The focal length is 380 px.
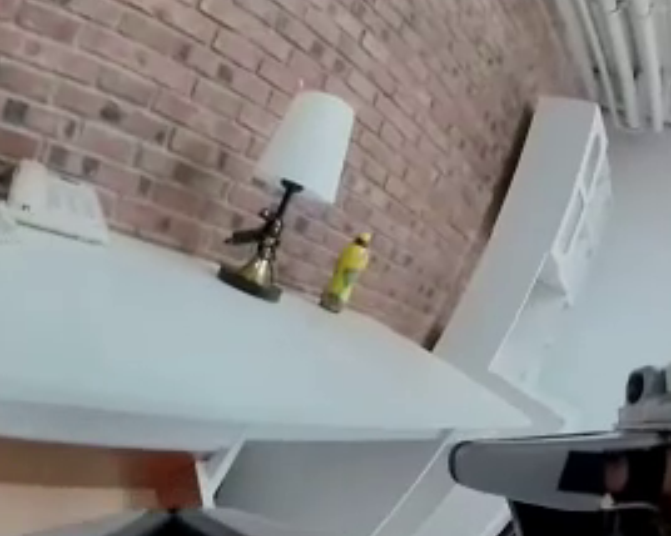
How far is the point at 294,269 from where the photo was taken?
3.575ft

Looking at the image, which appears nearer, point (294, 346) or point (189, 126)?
point (294, 346)

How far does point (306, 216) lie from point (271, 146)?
0.392 metres

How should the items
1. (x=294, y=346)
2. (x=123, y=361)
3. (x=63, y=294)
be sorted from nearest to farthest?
(x=123, y=361), (x=63, y=294), (x=294, y=346)

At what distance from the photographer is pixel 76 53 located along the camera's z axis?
0.547 meters

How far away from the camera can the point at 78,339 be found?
211 mm

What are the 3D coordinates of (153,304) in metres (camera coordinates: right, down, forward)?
(-0.187, 0.035, 0.365)

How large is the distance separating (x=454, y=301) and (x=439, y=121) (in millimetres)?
849

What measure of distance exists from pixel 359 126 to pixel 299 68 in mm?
255

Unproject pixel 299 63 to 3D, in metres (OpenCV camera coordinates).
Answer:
(-0.060, -0.492, 0.903)

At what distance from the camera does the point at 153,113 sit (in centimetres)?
68.7

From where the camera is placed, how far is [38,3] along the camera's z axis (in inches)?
18.66

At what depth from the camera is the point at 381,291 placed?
142.9cm

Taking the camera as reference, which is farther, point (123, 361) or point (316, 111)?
point (316, 111)

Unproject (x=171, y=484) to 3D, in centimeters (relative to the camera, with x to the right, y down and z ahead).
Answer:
(-16.9, 24.5, 35.3)

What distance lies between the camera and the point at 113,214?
68.0 cm

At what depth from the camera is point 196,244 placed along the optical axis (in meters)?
0.841

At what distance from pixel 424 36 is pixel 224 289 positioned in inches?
41.77

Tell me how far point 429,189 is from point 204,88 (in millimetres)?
904

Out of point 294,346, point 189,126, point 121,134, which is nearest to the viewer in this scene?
point 294,346

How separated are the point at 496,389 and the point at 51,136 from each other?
1695 mm

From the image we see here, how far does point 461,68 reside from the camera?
54.22 inches

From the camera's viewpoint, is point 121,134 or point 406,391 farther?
point 121,134
